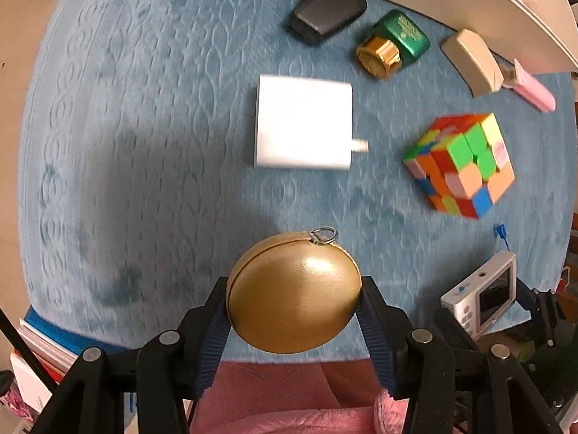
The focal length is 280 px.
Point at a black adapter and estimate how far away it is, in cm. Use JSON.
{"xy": [333, 3], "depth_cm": 14.5}
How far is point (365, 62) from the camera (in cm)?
16.9
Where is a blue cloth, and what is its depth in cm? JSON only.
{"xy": [143, 194], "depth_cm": 16.6}
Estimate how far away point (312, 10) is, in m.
0.145
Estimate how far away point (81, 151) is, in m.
0.152
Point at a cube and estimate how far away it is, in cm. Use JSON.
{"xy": [461, 163], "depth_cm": 14.6}
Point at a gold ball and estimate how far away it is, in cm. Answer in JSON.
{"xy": [293, 292], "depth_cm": 9.3}
